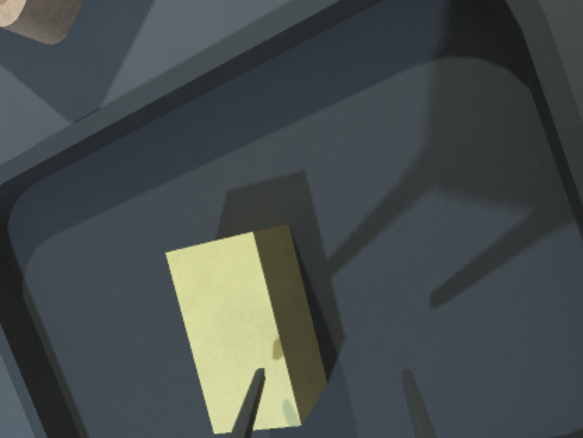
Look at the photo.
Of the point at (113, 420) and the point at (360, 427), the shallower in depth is the point at (360, 427).
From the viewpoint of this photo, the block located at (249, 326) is 13 cm away.
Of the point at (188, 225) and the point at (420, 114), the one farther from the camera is the point at (188, 225).
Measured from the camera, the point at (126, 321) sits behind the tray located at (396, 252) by 4 cm.
